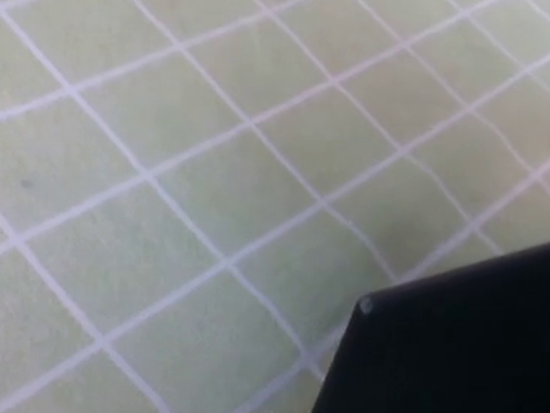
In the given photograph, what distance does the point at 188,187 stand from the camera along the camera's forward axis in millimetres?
297

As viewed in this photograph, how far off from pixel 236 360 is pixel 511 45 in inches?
8.59

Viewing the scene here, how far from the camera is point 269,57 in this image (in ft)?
1.13

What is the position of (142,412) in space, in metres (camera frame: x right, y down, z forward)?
(-0.035, 0.055, 0.248)

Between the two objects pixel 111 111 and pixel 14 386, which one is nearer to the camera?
pixel 14 386

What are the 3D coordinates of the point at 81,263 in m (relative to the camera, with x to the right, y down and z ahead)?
(-0.056, 0.016, 0.269)

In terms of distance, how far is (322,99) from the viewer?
34.2cm

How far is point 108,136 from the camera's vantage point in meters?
0.30

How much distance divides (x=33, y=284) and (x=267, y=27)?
0.15 metres

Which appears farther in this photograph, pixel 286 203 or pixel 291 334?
pixel 286 203

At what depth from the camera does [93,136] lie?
296 mm

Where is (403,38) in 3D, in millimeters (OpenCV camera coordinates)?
(55, -72, 381)

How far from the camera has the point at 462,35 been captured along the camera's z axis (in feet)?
1.30

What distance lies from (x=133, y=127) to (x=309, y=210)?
0.07 meters

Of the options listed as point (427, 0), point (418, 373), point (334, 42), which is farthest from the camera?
point (427, 0)

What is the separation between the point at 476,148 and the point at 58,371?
0.19 metres

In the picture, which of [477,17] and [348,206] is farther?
[477,17]

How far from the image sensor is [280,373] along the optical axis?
0.27m

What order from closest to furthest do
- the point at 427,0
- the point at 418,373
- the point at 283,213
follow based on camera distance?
the point at 418,373, the point at 283,213, the point at 427,0

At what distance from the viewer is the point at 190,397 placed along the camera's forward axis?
0.837ft

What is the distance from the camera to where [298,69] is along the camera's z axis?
1.139 ft

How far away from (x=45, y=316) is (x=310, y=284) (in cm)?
8.2
